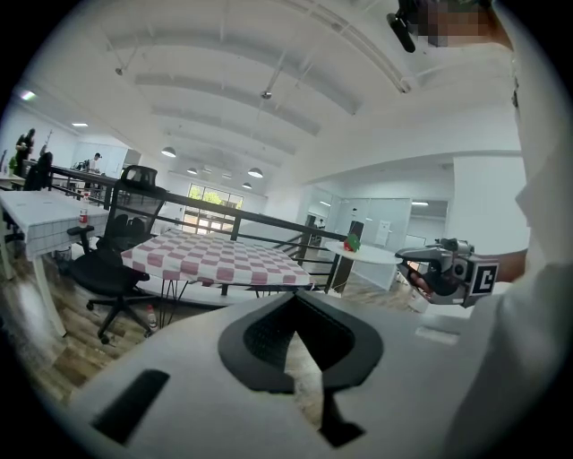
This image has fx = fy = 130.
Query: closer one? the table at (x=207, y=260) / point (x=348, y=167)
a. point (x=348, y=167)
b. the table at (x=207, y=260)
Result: b
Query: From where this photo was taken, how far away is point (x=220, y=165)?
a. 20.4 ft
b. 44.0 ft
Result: a
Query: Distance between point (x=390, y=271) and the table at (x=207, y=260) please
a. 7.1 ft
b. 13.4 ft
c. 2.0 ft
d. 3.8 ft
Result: b
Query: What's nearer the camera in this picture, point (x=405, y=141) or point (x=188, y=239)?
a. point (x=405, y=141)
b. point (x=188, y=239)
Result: b
